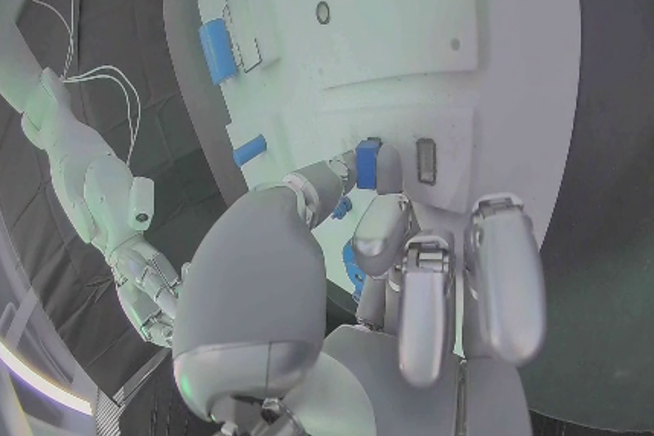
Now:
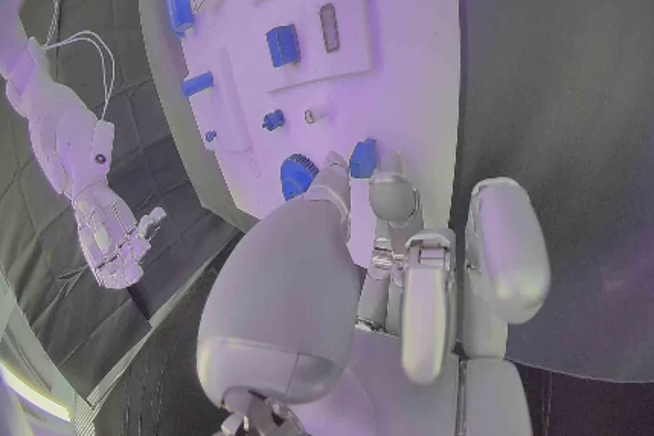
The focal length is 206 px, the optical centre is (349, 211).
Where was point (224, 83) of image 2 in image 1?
[280, 151]
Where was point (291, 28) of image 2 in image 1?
[378, 144]
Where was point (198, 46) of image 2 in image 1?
[243, 98]
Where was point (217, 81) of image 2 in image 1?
[271, 148]
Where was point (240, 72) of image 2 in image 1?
[299, 147]
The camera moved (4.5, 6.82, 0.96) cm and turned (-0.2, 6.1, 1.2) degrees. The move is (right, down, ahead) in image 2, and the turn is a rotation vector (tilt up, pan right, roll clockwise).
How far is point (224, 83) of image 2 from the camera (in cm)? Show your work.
Match in image 1: (280, 151)
Lens distortion: too large to triangulate
Depth ≈ 19.1 cm
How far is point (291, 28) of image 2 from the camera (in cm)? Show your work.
Match in image 1: (378, 144)
Lens distortion: too large to triangulate
Depth ≈ 12.1 cm
